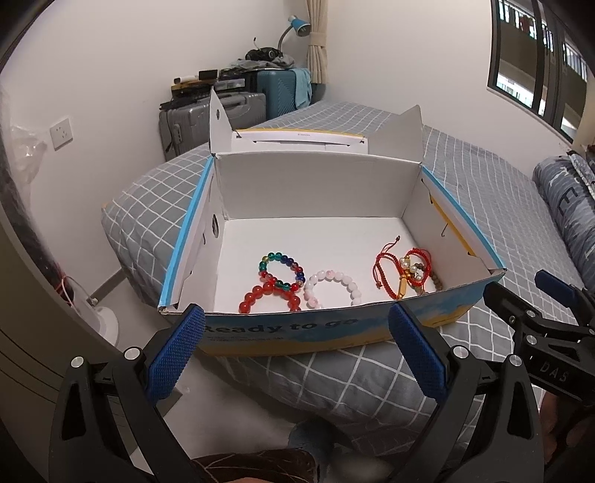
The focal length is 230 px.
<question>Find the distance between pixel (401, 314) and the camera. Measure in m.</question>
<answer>~0.096 m</answer>
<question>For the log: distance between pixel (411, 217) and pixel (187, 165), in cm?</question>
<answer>~52.3 cm</answer>
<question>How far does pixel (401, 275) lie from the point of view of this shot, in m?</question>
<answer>~0.311 m</answer>
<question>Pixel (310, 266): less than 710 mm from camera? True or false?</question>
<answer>true</answer>
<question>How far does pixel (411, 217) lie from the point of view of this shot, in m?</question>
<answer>~0.378 m</answer>
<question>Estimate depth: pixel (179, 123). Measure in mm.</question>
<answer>~687 mm</answer>
